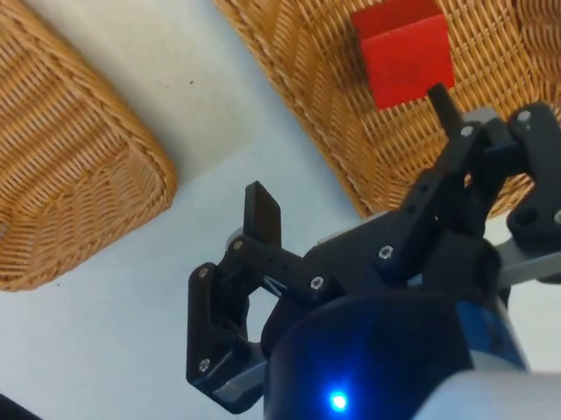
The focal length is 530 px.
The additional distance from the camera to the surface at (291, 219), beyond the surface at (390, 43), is 16.4 cm.
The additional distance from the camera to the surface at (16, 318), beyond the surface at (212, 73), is 15.2 cm.
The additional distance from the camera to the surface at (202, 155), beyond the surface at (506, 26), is 6.2 cm.
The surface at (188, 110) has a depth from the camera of 41.1 cm.
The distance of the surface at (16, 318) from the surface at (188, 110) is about 30.2 cm.
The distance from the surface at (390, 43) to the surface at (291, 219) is 20.3 cm.
